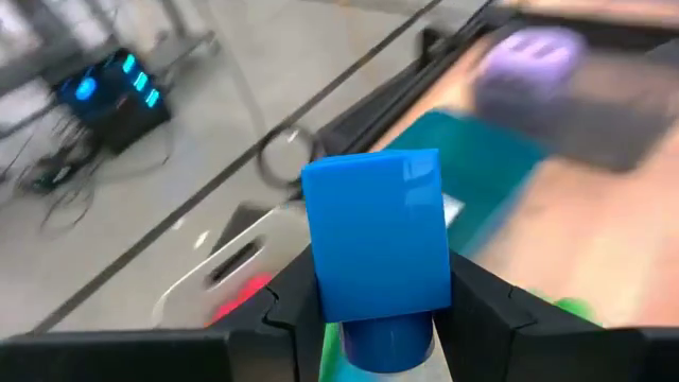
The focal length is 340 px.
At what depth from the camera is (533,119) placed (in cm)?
36.3

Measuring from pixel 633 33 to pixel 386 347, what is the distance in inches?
24.51

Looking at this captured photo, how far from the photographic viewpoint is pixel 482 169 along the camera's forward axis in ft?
1.225

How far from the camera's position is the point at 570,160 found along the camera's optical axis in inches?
14.69

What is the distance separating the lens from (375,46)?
2340 mm

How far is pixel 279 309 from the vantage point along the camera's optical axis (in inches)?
2.55

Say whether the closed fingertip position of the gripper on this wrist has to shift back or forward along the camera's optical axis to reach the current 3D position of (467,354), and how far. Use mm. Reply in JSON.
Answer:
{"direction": "back", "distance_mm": 34}

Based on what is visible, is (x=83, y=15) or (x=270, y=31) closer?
(x=83, y=15)

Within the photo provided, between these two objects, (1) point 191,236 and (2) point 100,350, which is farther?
(1) point 191,236

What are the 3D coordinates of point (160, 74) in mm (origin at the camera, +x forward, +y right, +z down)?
(2470, -1314, -868)

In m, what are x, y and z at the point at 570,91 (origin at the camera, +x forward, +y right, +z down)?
(0.375, 0.251, -0.113)

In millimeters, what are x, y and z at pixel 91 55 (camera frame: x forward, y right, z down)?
(1855, -1367, -758)

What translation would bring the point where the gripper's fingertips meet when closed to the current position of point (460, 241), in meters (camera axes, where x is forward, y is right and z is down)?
(0.223, 0.105, 0.026)

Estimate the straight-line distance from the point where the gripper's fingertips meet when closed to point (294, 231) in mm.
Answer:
215

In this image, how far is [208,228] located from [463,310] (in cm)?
159.4

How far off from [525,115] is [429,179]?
34.6 centimetres

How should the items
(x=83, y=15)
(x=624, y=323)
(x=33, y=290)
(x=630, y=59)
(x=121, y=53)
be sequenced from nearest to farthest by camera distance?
(x=624, y=323) < (x=630, y=59) < (x=33, y=290) < (x=121, y=53) < (x=83, y=15)

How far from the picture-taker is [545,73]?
14.14 inches

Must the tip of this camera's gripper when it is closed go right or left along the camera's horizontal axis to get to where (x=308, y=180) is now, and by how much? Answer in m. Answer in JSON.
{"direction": "left", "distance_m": 0.018}

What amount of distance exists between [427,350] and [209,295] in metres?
0.246

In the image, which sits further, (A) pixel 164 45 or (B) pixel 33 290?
(A) pixel 164 45

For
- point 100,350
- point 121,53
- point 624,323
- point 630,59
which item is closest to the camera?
point 100,350

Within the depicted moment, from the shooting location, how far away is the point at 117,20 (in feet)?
7.690

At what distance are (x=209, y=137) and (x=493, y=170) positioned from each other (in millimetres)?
1898

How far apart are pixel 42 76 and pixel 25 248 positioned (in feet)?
2.918

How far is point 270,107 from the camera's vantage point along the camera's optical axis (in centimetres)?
207.3

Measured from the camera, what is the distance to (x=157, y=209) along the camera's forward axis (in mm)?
1677
